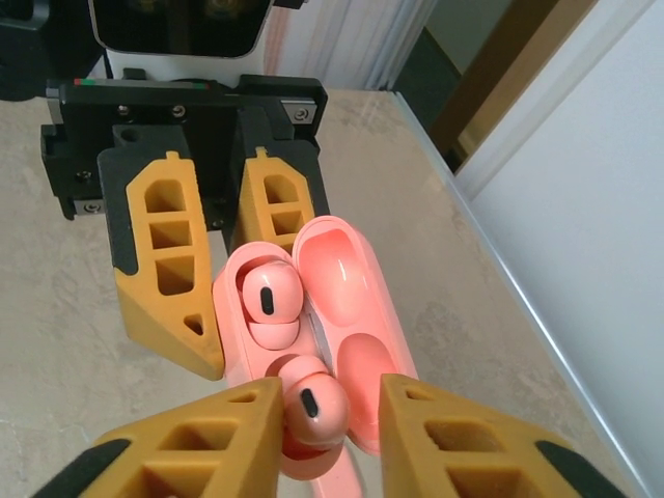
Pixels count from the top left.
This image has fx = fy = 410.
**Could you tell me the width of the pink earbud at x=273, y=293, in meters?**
0.014 m.

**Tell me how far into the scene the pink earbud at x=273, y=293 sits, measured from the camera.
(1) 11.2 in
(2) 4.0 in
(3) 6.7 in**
(2) 4.0 in

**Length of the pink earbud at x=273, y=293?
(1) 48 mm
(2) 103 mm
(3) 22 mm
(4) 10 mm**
(3) 22 mm

